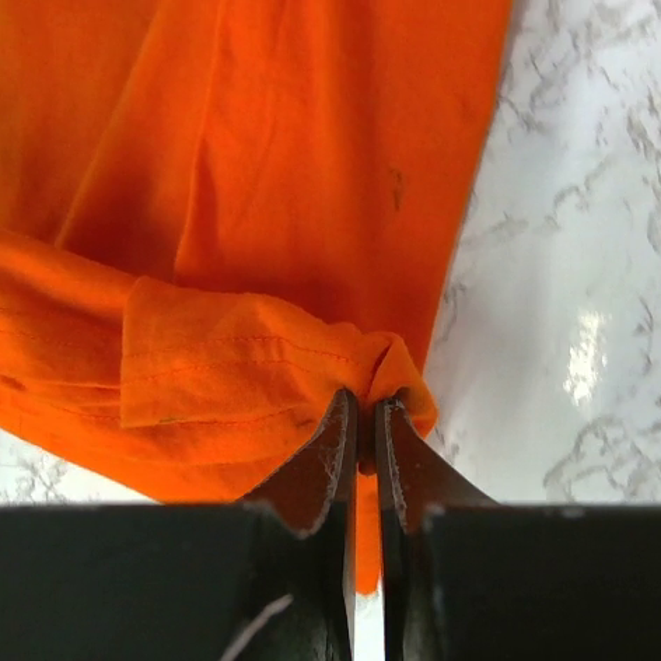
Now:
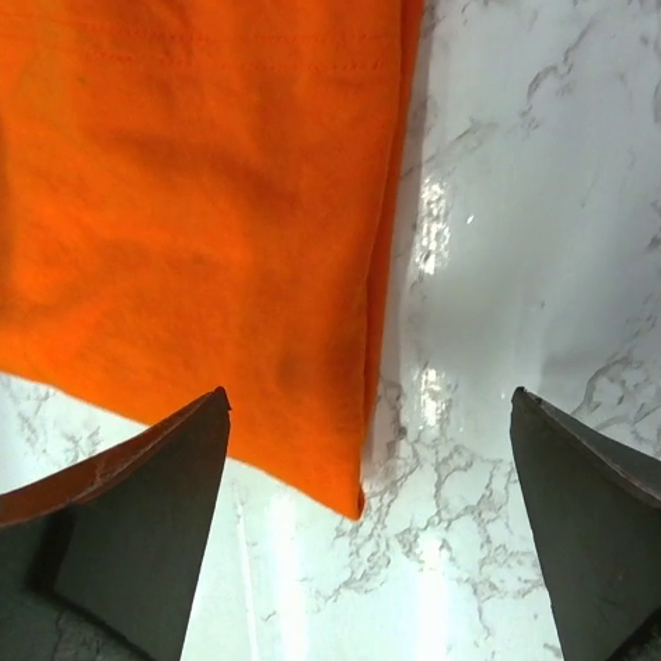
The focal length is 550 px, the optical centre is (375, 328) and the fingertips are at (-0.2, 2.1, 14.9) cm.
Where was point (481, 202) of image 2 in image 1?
[507, 283]
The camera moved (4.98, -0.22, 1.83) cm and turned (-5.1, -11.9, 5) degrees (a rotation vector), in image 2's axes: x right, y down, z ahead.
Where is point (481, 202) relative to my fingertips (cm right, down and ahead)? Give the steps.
Match in image 1: (507, 283)
Lens distortion: small
With the camera's turn undone = (507, 283) rotated by (5.1, 11.9, -5) degrees = (631, 210)
Parallax in x = 631 - 481 = 150 px
Pixels from centre = 631 - 375 = 256 px
Depth = (focal length * move right - pixels from centre * move ahead) / parallax = (550 * 4.98 - 256 * 1.83) / 150 = (2739 - 468.48) / 150 = 2270.52 / 150 = 15.1 cm
Right of the camera = (x - centre x) * depth / focal length = (481 - 375) * 15.1 / 550 = 2.9 cm
Down from the camera = (y - centre y) * depth / focal length = (202 - 328) * 15.1 / 550 = -3.5 cm
From the fingertips = (right, down, depth) - fingertips = (2.9, -3.5, 15.1) - (-0.2, 2.1, 14.9) = (3.1, -5.6, 0.2) cm
Is that point where the fingertips would close? no
